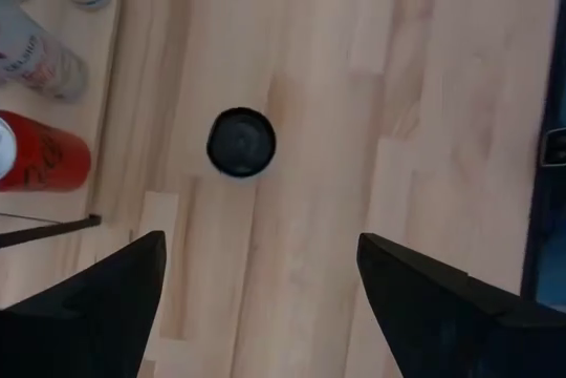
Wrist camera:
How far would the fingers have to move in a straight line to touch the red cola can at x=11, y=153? Something like 0.230 m.
